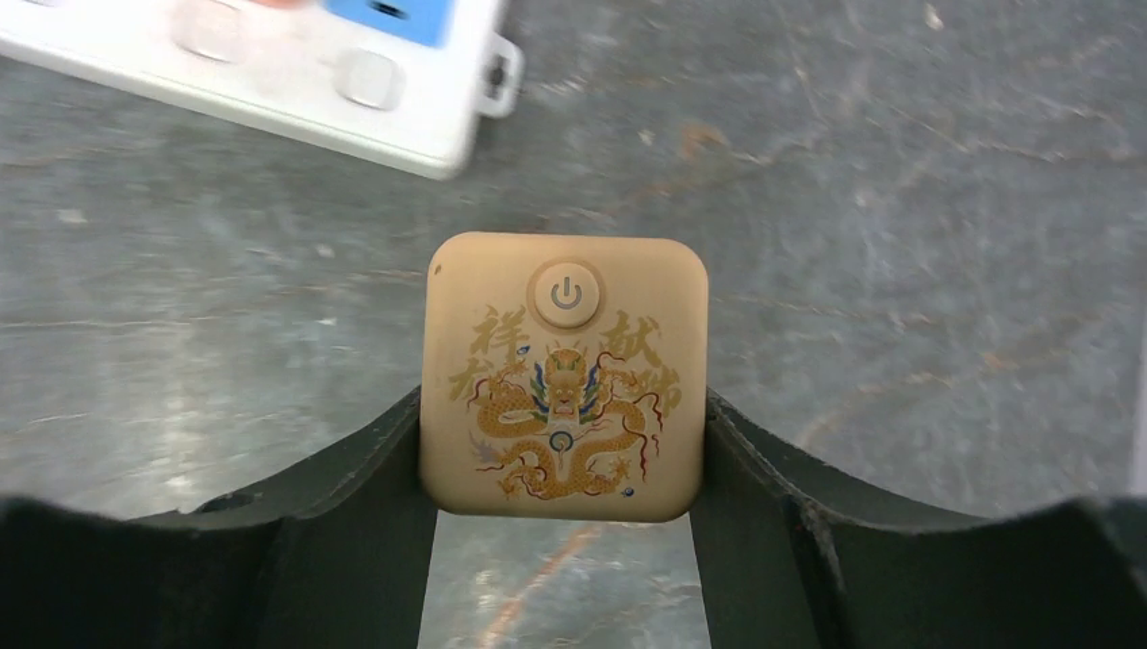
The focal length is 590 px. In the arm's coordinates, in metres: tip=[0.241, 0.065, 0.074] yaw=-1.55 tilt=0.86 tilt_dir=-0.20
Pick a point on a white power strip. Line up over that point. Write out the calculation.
White power strip: at (356, 75)
Going straight down, the gripper lands at: (564, 392)
Gap right in the picture ≈ -0.052 m
Gap up in the picture ≈ 0.087 m
Picture right, in the arm's axes = (cos(yaw), sin(yaw)) = (cos(-1.55), sin(-1.55)) = (0.021, -1.000)
Picture up, in the arm's axes = (-sin(yaw), cos(yaw)) = (1.000, 0.021)
Move = gap right × picture right + gap up × picture up = -0.052 × (0.021, -1.000) + 0.087 × (1.000, 0.021) = (0.086, 0.054) m
New position = tip + move = (0.241, 0.065) + (0.086, 0.054) = (0.327, 0.119) m
Length of the move = √(0.086² + 0.054²) = 0.102 m
Lined up before the move (within 0.02 m)? 0.102 ≥ 0.02, so no
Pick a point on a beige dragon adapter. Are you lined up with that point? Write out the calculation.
Beige dragon adapter: at (567, 317)
Going straight down, the gripper lands at: (564, 392)
Gap right in the picture ≈ -0.008 m
Gap up in the picture ≈ 0.020 m
Picture right, in the arm's axes = (cos(yaw), sin(yaw)) = (cos(-1.55), sin(-1.55)) = (0.021, -1.000)
Picture up, in the arm's axes = (-sin(yaw), cos(yaw)) = (1.000, 0.021)
Move = gap right × picture right + gap up × picture up = -0.008 × (0.021, -1.000) + 0.020 × (1.000, 0.021) = (0.020, 0.008) m
New position = tip + move = (0.241, 0.065) + (0.020, 0.008) = (0.261, 0.073) m
Length of the move = √(0.020² + 0.008²) = 0.022 m
Lined up (within 0.02 m)? 0.022 ≥ 0.02, so no
